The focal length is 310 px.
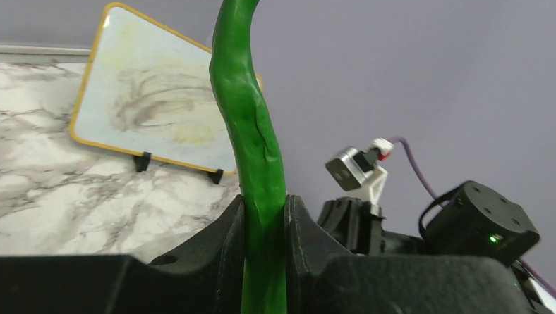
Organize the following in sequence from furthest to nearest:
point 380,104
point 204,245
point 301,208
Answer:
point 380,104, point 301,208, point 204,245

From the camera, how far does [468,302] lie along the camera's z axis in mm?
30

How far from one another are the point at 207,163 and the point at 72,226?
0.795 feet

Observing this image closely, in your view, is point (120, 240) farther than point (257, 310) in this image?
Yes

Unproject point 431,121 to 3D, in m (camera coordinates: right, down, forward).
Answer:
(0.324, -0.075, 0.641)

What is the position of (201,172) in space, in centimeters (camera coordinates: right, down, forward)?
(-15.2, 3.0, 61.0)

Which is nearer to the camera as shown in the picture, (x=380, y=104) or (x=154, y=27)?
(x=154, y=27)

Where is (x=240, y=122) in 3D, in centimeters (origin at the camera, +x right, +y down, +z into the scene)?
(-1.4, -1.3, 11.7)

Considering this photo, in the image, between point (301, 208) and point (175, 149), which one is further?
point (175, 149)

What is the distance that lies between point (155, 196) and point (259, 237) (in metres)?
0.43

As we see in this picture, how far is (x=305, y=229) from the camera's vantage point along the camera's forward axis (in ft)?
0.32

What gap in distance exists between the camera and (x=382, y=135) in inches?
27.36

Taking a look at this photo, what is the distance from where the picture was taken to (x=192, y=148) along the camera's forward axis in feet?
1.84

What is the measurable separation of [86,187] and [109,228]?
0.224 feet

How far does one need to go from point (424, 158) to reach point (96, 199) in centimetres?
62.9

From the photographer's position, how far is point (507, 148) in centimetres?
59.0

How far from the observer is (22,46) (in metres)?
0.49

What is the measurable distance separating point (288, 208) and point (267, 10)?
0.72 metres

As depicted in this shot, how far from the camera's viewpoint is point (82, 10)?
1.700 feet

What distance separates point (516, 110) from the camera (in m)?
0.57

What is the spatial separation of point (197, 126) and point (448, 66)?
0.50m

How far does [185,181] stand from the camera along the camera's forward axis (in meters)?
0.57

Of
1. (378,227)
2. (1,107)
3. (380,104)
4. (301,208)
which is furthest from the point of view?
(380,104)
